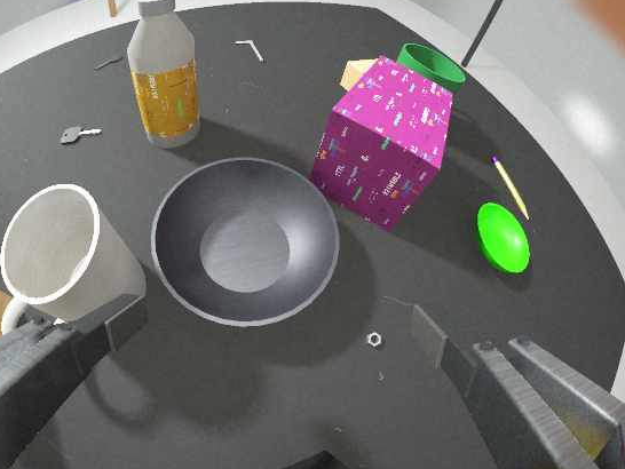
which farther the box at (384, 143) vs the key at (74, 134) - The key
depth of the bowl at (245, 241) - 9 inches
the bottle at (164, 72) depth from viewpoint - 7 inches
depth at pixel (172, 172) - 9 inches
